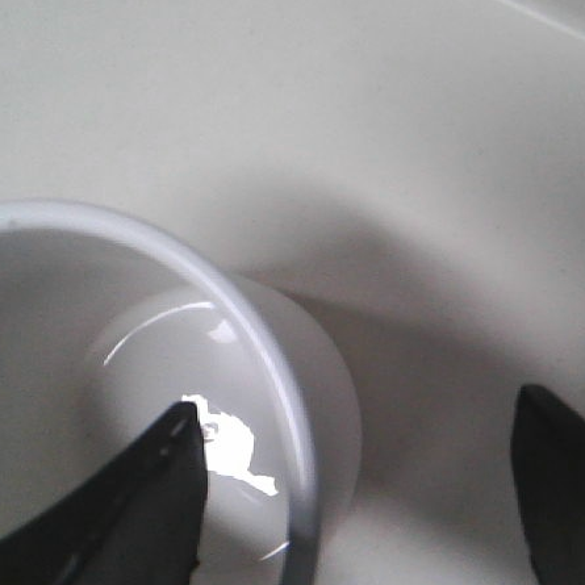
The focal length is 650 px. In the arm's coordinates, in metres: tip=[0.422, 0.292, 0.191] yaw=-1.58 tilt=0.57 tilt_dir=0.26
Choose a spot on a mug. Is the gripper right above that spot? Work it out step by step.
Mug: at (253, 321)
Going straight down, the gripper lands at: (406, 424)
Gap right in the image ≈ -0.014 m
Gap up in the image ≈ 0.021 m
Image right, in the arm's axes = (cos(yaw), sin(yaw)) = (cos(-1.58), sin(-1.58)) = (-0.009, -1.000)
Image up, in the arm's axes = (-sin(yaw), cos(yaw)) = (1.000, -0.009)
Move = gap right * image right + gap up * image up = -0.014 * (-0.009, -1.000) + 0.021 * (1.000, -0.009) = (0.021, 0.014) m
Goal = tip + move = (0.422, 0.292) + (0.021, 0.014) = (0.443, 0.306) m
Length of the move = sqrt(0.021^2 + 0.014^2) = 0.025 m
Lined up (within 0.02 m)? 0.025 >= 0.02, so no
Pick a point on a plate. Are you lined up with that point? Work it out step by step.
Plate: at (462, 125)
Going straight down, the gripper lands at: (406, 424)
Gap right in the image ≈ 0.019 m
Gap up in the image ≈ 0.082 m
Image right, in the arm's axes = (cos(yaw), sin(yaw)) = (cos(-1.58), sin(-1.58)) = (-0.009, -1.000)
Image up, in the arm's axes = (-sin(yaw), cos(yaw)) = (1.000, -0.009)
Move = gap right * image right + gap up * image up = 0.019 * (-0.009, -1.000) + 0.082 * (1.000, -0.009) = (0.082, -0.020) m
Goal = tip + move = (0.422, 0.292) + (0.082, -0.020) = (0.504, 0.272) m
Length of the move = sqrt(0.082^2 + (-0.020)^2) = 0.084 m
Lined up (within 0.02 m)? 0.084 >= 0.02, so no
